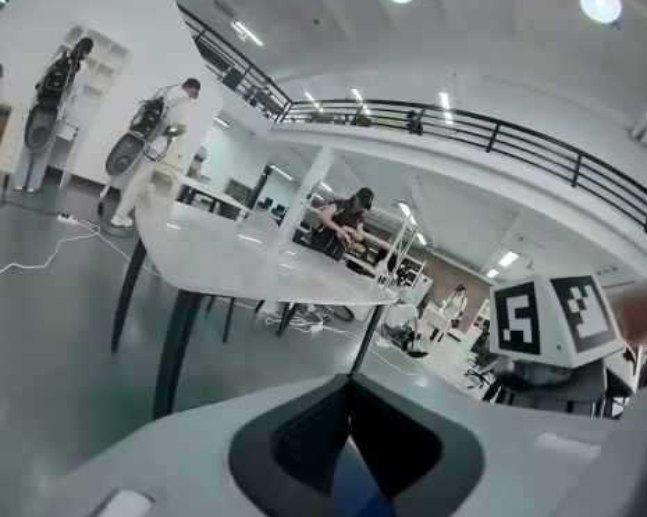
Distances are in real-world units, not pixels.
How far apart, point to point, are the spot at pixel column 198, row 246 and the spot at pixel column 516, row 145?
3.95 m
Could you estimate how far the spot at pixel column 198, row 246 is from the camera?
0.42 m
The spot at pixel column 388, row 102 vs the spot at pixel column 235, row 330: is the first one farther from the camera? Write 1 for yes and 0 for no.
1
